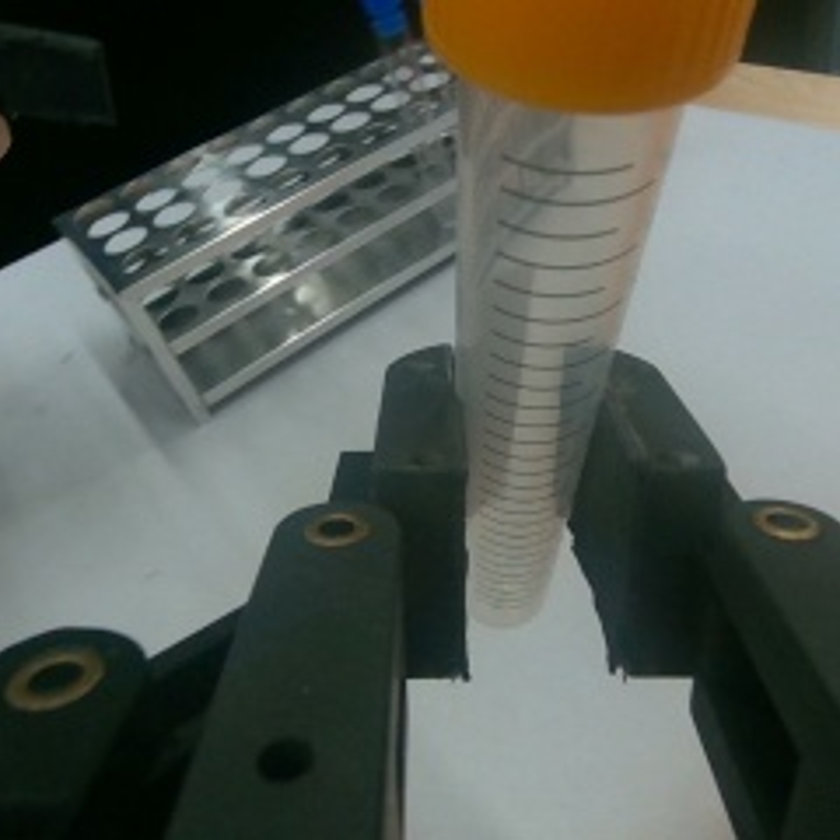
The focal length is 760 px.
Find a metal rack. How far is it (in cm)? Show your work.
Pixel: (285, 225)
Opposite edges: (240, 132), (359, 313)
Size in pixels = sqrt((359 - 240)^2 + (313 - 132)^2) = 217 px
Actual size ≈ 10.9 cm
Distance from the camera = focal length * actual size / size in pixels = 760 * 10.9 / 217 = 38.2 cm
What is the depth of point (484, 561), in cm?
10.6
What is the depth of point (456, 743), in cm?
21.1
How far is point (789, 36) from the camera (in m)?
1.407
